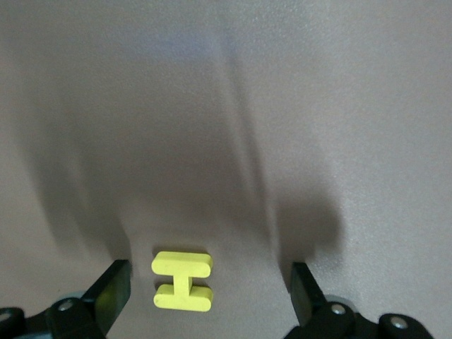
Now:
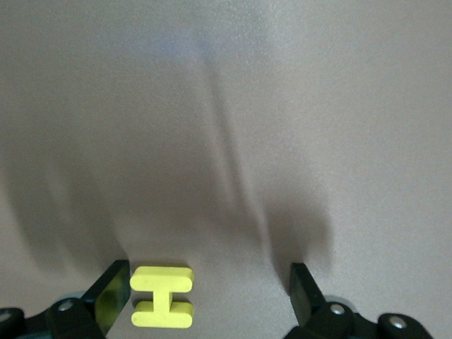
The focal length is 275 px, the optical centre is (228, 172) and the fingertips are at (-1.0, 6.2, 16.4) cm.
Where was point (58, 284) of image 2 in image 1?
[74, 266]
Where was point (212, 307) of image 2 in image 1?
[231, 292]
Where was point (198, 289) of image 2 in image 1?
[216, 274]
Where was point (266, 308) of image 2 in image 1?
[284, 296]
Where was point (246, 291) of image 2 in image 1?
[265, 278]
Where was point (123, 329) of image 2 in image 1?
[146, 309]
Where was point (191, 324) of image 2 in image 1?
[210, 308]
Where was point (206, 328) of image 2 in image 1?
[225, 313]
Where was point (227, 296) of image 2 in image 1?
[246, 283]
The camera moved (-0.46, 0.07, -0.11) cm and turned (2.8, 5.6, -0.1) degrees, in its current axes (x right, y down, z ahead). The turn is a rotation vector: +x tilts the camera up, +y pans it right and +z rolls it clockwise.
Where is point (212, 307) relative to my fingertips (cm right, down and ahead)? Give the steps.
Match in image 1: (231, 292)
Lens distortion: small
Without the rotation = (231, 292) rotated by (-2.8, -5.6, 0.1) degrees = (204, 309)
Shift in x = 204 - 212 = -8 px, too small to triangulate
Depth by eye: about 14.7 cm
Right of the camera = (x - centre x) * depth / focal length = (212 - 228) * 14.7 / 275 = -0.9 cm
Down from the camera = (y - centre y) * depth / focal length = (307 - 172) * 14.7 / 275 = 7.2 cm
From the fingertips = (right, down, depth) - fingertips = (-0.9, 7.2, 14.7) - (-1.0, 6.2, 16.4) = (0.1, 1.0, -1.7) cm
Between the fingers? yes
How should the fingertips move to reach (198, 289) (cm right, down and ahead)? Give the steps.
Match in image 1: (216, 274)
Lens distortion: small, but the parallax is too slight for a reliable depth
Depth by eye: about 14.5 cm
Right of the camera = (x - centre x) * depth / focal length = (198 - 228) * 14.5 / 275 = -1.6 cm
Down from the camera = (y - centre y) * depth / focal length = (289 - 172) * 14.5 / 275 = 6.2 cm
From the fingertips = (right, down, depth) - fingertips = (-1.6, 6.2, 14.5) - (-1.0, 6.2, 16.4) = (-0.6, 0.0, -1.9) cm
Between the fingers? yes
